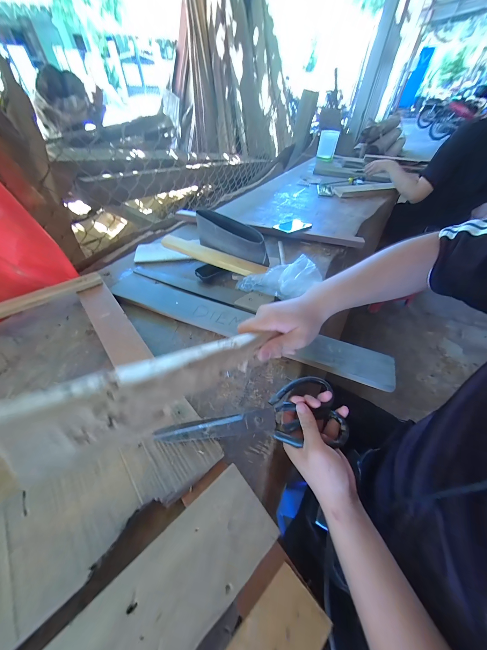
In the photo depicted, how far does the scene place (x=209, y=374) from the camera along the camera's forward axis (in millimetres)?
224

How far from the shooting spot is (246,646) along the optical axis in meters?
0.189

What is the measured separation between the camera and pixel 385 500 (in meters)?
0.309

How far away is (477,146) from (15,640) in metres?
1.720

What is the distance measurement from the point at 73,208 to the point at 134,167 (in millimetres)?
1060

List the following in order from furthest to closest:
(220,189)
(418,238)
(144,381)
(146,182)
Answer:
1. (146,182)
2. (220,189)
3. (418,238)
4. (144,381)

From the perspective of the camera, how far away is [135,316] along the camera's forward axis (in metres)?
0.499

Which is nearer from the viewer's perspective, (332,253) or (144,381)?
(144,381)

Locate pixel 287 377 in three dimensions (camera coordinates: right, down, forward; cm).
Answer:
(8.4, 10.0, 40.7)

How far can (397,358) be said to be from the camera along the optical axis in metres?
1.304

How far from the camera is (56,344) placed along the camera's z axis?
442mm

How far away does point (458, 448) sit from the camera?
0.750 feet

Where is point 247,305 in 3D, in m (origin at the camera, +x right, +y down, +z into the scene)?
(0.009, -0.047, 0.509)

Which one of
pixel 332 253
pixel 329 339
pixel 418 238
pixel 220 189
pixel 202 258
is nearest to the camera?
pixel 418 238

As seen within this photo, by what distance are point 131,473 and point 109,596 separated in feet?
0.316

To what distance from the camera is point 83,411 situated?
0.488 feet

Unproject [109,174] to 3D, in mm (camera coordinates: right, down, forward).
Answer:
(-883, -991, 1409)

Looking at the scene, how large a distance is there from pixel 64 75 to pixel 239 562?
2.900 metres

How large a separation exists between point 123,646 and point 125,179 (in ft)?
6.240

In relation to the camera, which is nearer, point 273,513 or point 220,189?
point 273,513

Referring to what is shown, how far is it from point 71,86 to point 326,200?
225.9 centimetres

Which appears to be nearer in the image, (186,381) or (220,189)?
(186,381)

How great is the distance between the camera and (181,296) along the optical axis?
534 millimetres
